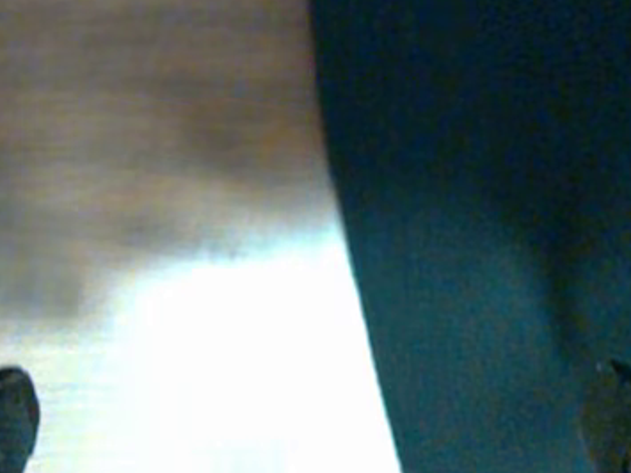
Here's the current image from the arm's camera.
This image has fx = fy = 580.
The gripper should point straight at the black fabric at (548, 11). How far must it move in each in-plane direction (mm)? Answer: 39 right, 57 up
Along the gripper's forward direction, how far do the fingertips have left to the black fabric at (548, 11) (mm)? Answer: 25
